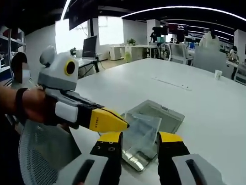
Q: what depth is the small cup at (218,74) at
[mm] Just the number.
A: 501
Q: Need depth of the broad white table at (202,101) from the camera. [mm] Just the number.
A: 353
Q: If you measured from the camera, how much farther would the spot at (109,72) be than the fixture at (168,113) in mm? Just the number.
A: 525
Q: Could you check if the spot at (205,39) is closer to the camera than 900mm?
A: Nope.
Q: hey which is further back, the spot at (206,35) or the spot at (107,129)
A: spot at (206,35)
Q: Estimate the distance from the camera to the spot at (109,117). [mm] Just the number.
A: 112
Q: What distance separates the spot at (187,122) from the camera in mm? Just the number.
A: 280
